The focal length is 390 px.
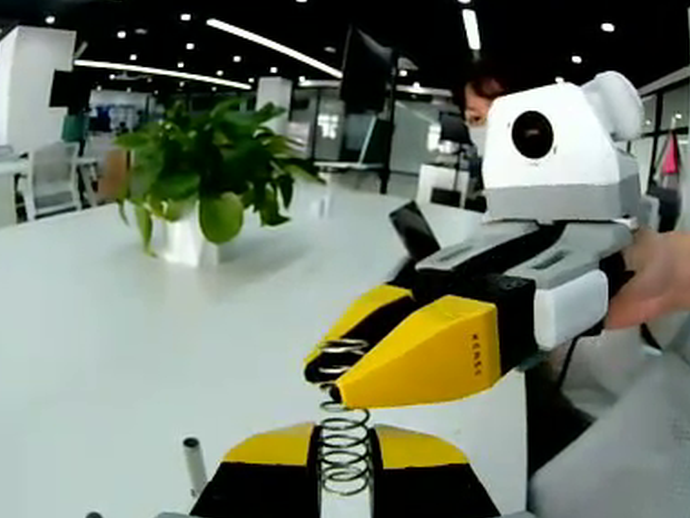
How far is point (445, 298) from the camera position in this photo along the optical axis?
117mm

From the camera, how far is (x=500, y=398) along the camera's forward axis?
1.257ft

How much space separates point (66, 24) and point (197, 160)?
19.000ft

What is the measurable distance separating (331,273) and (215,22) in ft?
18.725

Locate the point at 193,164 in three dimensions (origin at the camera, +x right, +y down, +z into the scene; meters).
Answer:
(-0.238, -0.149, 0.559)

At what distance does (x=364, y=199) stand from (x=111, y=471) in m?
1.493

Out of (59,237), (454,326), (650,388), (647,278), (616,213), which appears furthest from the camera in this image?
(59,237)

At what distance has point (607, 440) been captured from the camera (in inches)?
8.47

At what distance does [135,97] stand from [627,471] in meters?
7.064

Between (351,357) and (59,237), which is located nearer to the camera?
(351,357)

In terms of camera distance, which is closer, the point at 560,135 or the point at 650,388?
the point at 560,135

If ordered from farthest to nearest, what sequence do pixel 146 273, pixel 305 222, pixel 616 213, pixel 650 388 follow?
pixel 305 222 > pixel 146 273 > pixel 650 388 > pixel 616 213

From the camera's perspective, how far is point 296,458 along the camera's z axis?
87mm

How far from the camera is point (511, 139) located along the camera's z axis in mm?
163

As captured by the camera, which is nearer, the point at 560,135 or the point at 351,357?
the point at 351,357

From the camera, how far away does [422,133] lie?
20.106 feet

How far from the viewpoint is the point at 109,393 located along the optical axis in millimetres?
310

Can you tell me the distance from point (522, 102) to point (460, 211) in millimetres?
1439

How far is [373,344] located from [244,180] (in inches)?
21.02

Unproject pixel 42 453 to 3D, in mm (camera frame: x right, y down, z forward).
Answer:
(-250, 162, 213)

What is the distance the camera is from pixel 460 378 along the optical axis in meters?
0.098

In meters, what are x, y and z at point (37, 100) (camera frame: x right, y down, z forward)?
(-4.199, -2.181, 3.670)

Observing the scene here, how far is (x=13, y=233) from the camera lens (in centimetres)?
71.0
